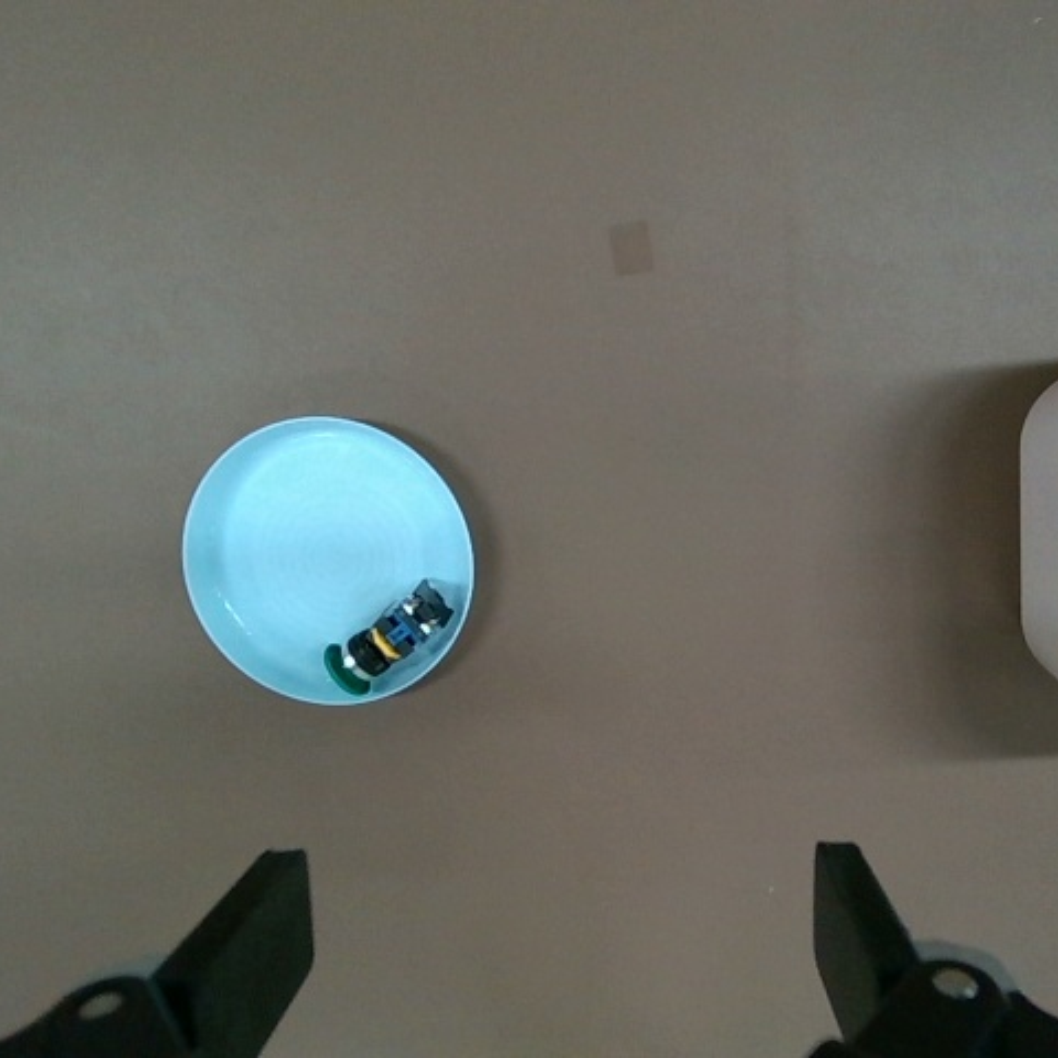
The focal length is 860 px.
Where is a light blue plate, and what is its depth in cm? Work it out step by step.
Pixel: (318, 519)
Opposite edges: (184, 560), (472, 560)
Size in the image = 472 - 184 = 288 px
Actual size ≈ 18.3 cm
Distance from the camera = focal length · actual size / size in the image = 860 · 18.3 / 288 = 54.6 cm
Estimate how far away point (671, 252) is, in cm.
51.3
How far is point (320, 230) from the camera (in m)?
0.516
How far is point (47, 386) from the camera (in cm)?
53.9
